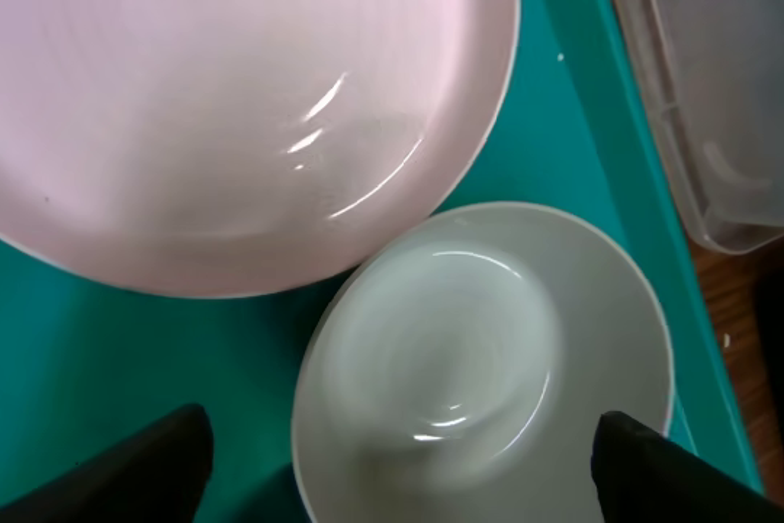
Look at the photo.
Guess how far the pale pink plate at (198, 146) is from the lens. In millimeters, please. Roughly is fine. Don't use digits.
one hundred fifty-one millimetres
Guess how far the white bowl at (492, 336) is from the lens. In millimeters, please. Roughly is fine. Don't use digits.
one hundred eighty millimetres
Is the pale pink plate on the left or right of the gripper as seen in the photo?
left
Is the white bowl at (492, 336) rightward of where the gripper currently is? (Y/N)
Y
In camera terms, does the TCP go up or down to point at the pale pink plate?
up
